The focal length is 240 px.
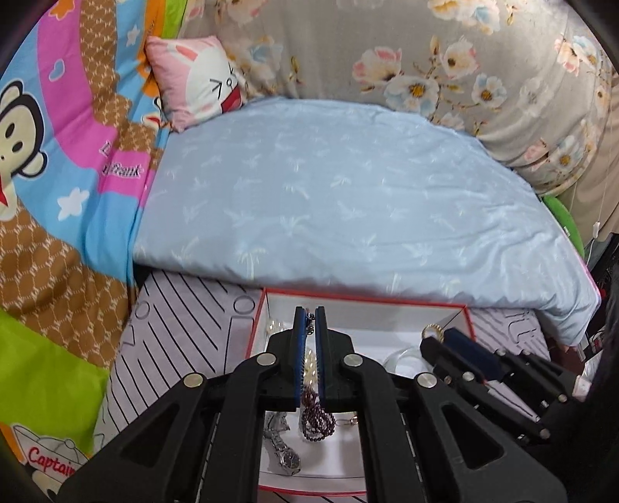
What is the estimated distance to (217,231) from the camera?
12.22 inches

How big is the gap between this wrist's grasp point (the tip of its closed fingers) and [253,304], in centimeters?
16.8

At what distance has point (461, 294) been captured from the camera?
0.278 meters

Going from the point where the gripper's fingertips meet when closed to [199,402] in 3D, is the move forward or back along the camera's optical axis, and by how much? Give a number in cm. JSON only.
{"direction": "back", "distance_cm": 7.4}

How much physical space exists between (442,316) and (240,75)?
39.19 inches

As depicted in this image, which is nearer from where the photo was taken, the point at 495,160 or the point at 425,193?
the point at 425,193

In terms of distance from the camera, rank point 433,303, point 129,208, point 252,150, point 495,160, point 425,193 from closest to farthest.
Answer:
point 433,303 < point 129,208 < point 425,193 < point 252,150 < point 495,160

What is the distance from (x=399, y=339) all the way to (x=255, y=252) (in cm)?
21.0

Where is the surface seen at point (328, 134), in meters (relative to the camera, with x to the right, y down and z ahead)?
(0.051, -0.320, 0.596)

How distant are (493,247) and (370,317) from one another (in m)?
0.308

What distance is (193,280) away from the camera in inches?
11.58

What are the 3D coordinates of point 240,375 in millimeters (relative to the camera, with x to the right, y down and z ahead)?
(-23, 42, 70)

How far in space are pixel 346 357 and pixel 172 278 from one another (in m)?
0.295

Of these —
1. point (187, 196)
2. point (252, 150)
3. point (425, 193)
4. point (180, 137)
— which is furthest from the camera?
point (180, 137)

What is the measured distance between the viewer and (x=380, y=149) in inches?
22.64

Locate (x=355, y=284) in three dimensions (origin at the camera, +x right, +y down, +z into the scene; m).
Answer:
(0.054, 0.038, 0.274)

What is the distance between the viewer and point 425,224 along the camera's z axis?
1.212ft

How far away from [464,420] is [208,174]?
475 millimetres

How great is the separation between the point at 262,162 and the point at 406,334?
0.399 meters

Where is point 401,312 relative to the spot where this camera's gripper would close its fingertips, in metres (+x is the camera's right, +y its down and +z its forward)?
(0.101, 0.031, 0.110)

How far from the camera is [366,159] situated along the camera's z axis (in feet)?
1.680

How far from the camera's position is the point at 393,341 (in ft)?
0.862

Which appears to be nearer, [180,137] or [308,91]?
[180,137]

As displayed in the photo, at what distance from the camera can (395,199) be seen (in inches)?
16.05

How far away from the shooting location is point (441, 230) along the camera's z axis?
0.364m

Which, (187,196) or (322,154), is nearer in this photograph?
(187,196)

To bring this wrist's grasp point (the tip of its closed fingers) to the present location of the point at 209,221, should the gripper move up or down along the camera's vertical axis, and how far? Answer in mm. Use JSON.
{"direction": "up", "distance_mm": 78}
